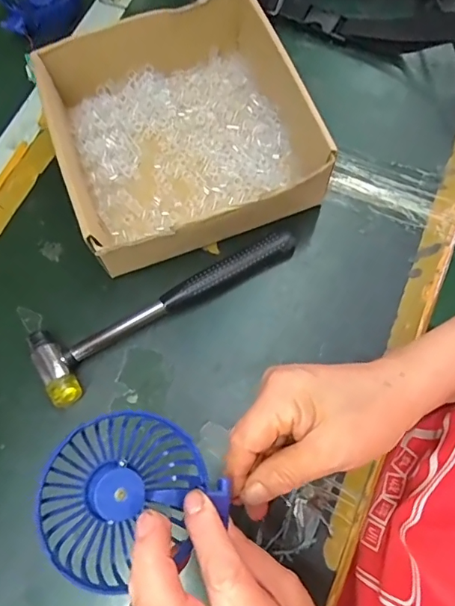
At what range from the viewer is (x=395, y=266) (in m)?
0.413

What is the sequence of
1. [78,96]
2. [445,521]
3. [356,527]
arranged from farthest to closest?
[78,96] → [356,527] → [445,521]

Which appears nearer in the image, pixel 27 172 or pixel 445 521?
pixel 445 521

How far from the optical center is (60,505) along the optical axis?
9.70 inches

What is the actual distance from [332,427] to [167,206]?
0.832 ft

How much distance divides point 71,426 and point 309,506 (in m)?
0.193

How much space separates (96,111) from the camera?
44.7 cm

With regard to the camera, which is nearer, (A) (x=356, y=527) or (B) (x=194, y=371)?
(A) (x=356, y=527)

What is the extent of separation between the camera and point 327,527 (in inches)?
13.29

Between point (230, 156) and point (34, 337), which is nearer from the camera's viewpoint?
point (34, 337)

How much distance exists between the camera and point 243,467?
10.68 inches

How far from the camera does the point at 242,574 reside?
219 millimetres

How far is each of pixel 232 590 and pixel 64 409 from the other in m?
0.209

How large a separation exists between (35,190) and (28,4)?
231 mm

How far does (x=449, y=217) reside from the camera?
429 mm

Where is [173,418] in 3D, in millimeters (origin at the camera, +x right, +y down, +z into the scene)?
(-43, 92, 370)

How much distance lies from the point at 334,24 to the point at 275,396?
0.405 metres

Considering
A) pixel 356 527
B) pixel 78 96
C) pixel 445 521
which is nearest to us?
pixel 445 521

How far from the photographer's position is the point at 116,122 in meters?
0.446

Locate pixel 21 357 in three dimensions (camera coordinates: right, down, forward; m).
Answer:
(-0.170, 0.045, 0.383)

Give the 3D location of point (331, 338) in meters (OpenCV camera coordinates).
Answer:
(0.086, 0.030, 0.390)

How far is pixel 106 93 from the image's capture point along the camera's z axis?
459 millimetres

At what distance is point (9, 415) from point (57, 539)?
0.157 m
